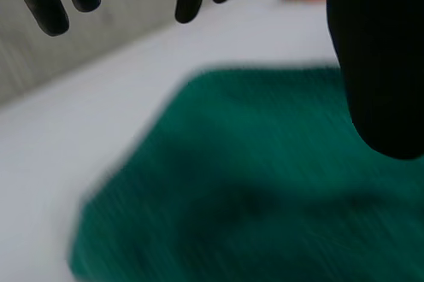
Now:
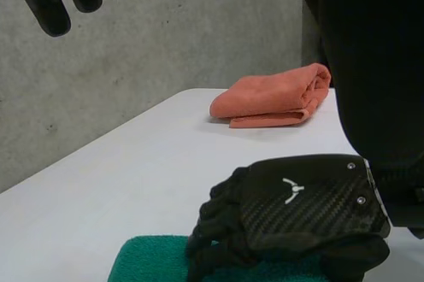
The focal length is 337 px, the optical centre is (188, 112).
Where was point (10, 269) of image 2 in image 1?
[56, 127]
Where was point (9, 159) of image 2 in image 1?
[66, 45]
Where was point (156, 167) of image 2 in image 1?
[213, 43]
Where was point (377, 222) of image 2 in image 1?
moved
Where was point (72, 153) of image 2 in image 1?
[129, 45]
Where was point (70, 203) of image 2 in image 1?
[120, 78]
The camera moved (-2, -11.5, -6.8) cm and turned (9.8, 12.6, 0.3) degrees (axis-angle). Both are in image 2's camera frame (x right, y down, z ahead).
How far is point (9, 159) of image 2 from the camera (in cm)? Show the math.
Same point in image 1: (66, 45)
Lens distortion: small
Without the rotation = (66, 45) rotated by (-9.8, -12.6, -0.3) degrees = (-23, 100)
Parallax in y = 100 - 159 = -59 px
Pixels from centre = 100 - 112 = -12 px
Depth = (focal length * move down - pixels from centre * move ahead) / parallax = (337 * (-11.5) - (-12) * (-6.8)) / (-59) = (-3875.5 - 81.6) / (-59) = -3957.1 / (-59) = 67.1 cm
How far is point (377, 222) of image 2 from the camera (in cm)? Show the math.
Same point in image 1: it moved, so can't triangulate
Depth by eye ~ 20.9 cm
